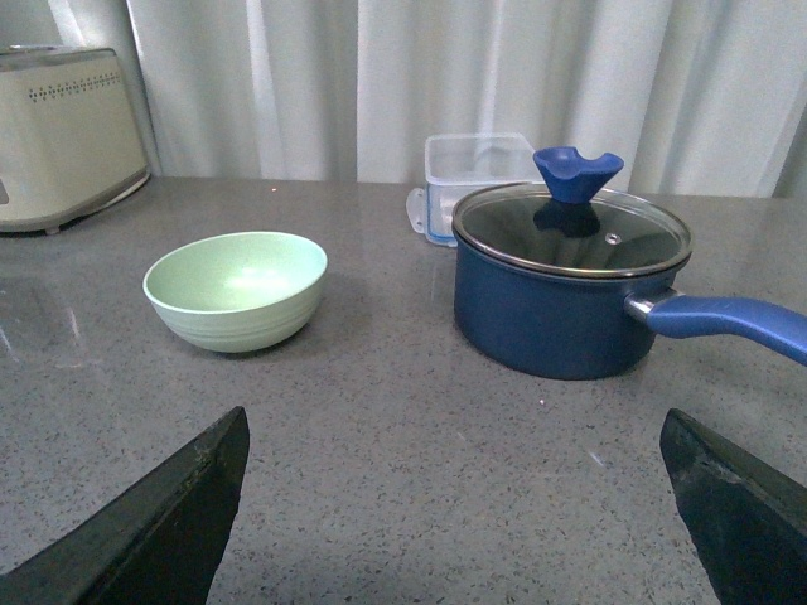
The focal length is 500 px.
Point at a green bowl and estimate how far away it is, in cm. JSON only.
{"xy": [233, 293], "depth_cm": 43.9}
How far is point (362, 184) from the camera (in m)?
0.765
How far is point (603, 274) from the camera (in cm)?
30.8
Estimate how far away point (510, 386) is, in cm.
35.5
